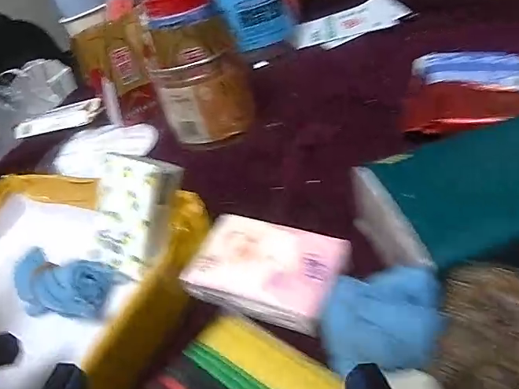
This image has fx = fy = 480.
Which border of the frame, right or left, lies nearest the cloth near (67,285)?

Left.

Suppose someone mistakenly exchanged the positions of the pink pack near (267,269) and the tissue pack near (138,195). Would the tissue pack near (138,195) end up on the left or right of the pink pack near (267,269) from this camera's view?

Right.

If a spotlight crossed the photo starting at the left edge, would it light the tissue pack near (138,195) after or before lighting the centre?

Before.

